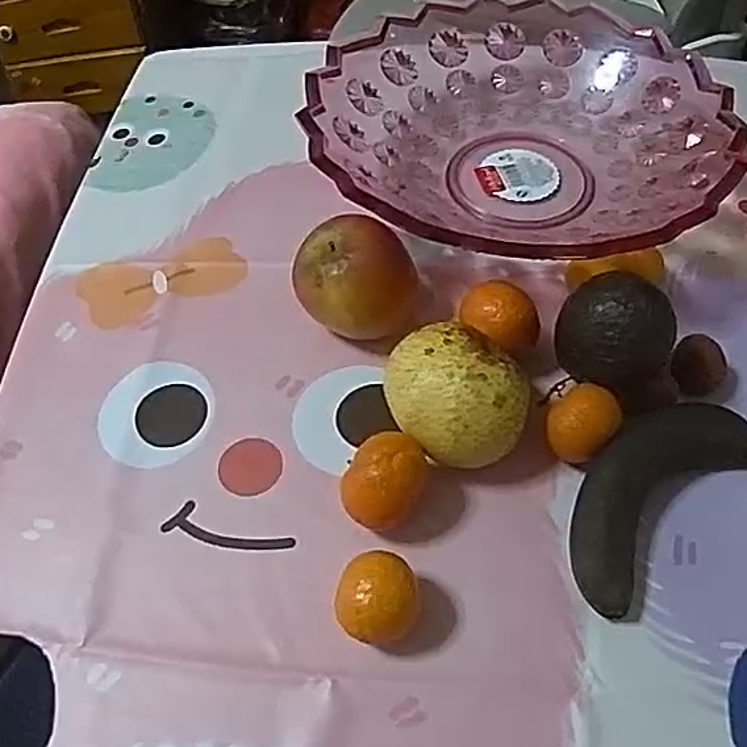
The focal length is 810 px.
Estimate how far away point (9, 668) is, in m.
0.097
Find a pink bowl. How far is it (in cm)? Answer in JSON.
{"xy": [535, 126], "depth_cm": 54.6}
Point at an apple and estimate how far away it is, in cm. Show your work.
Pixel: (354, 275)
Opposite edges: (303, 306), (408, 253)
Apparent size = √((408 − 303)² + (306 − 253)²) = 118 px
Physical size ≈ 6.2 cm
Distance from the camera = focal length × physical size / apparent size = 810 × 6.2 / 118 = 42.6 cm
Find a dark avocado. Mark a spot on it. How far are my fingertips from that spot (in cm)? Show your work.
Where the fingertips would meet: at (381, 627), depth ≈ 13.1 cm
Dark avocado: at (617, 328), depth ≈ 36.3 cm
Ahead = object depth − fingertip depth = 36.3 − 13.1 = 23.2 cm
Right of the fingertips ≈ 10.9 cm
Down from the fingertips ≈ -7.6 cm
Total distance = √(ahead² + right² + down²) = √(23.2² + 10.9² + (-7.6)²) = 26.7 cm
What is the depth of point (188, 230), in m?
0.513
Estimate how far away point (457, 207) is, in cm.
50.7
